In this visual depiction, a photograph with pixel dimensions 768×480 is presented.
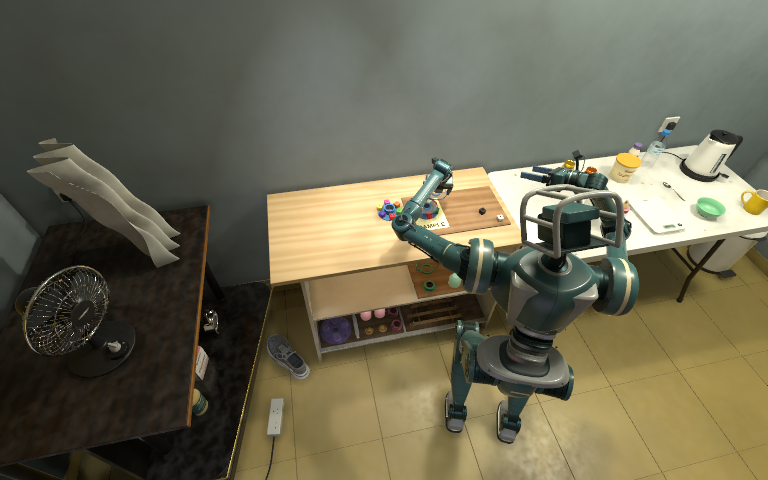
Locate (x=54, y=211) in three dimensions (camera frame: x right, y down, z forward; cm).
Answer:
(-141.3, -12.2, 173.8)

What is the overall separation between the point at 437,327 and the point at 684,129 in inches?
67.61

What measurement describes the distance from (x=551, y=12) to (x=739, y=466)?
7.199ft

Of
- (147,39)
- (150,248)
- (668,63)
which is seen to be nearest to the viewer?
(147,39)

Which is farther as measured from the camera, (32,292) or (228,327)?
(228,327)

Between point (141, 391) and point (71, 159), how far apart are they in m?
0.774

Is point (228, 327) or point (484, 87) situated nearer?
point (484, 87)

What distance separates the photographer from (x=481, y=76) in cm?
169.7

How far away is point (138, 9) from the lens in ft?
4.158

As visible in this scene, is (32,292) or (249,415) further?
(249,415)

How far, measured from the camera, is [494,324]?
235.0 centimetres

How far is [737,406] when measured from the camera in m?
2.062

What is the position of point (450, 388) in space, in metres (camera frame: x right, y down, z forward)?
(0.344, 0.769, 2.098)

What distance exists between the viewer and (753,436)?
1.968 m

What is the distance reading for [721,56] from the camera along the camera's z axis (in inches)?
74.30

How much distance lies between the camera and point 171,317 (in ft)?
4.871

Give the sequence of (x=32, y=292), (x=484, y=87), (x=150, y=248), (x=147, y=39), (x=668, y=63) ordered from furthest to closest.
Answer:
(x=668, y=63) > (x=484, y=87) > (x=150, y=248) > (x=147, y=39) > (x=32, y=292)

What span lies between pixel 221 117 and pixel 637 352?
2414 mm

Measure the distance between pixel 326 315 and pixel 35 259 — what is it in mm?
1206

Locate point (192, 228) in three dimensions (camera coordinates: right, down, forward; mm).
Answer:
(-840, -50, 1778)

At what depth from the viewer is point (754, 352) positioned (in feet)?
7.417

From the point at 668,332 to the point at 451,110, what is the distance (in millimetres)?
1820

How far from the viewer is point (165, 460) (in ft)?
5.356
